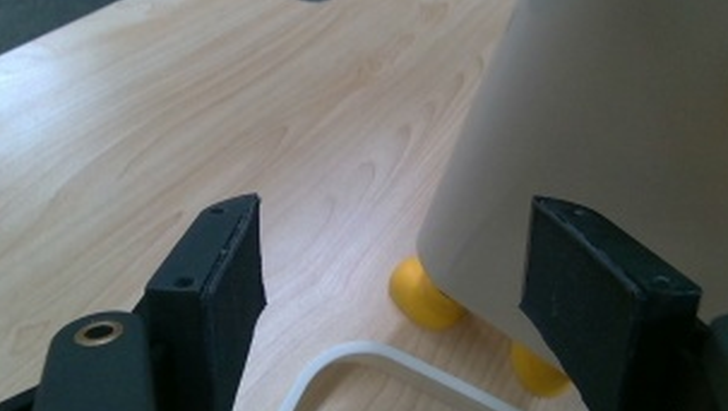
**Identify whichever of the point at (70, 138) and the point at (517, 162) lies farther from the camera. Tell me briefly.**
The point at (70, 138) lies farther out.

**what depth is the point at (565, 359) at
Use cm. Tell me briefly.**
The depth is 9.1cm.

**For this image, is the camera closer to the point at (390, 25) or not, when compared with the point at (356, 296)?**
No

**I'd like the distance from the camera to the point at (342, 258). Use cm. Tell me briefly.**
The camera is 31.5cm from the point at (342, 258).

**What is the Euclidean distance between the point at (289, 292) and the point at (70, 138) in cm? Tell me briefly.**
Best guess: 17.5cm.

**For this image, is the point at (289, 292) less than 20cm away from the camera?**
No

